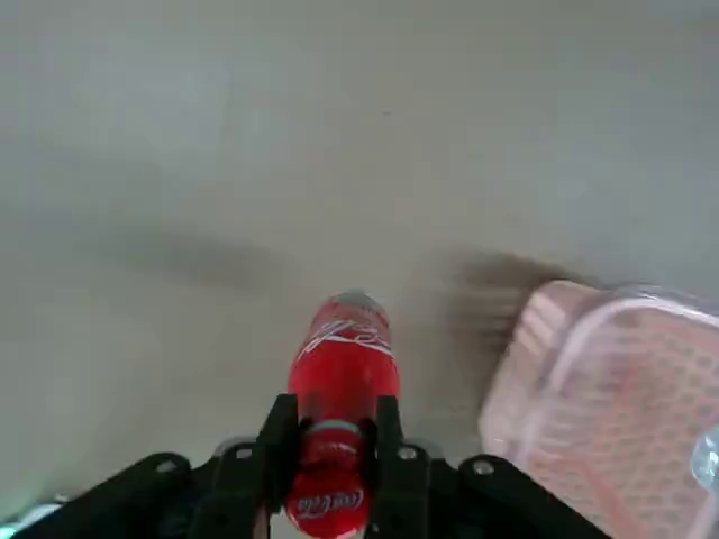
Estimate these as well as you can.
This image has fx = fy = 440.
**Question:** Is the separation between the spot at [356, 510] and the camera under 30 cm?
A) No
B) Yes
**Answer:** B

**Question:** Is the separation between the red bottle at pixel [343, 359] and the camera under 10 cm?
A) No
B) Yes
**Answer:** A

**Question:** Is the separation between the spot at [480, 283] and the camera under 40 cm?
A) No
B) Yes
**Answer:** A

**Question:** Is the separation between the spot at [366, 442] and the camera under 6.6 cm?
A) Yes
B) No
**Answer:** B

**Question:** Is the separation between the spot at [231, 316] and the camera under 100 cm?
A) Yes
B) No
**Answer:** A

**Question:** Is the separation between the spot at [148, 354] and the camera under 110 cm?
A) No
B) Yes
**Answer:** B

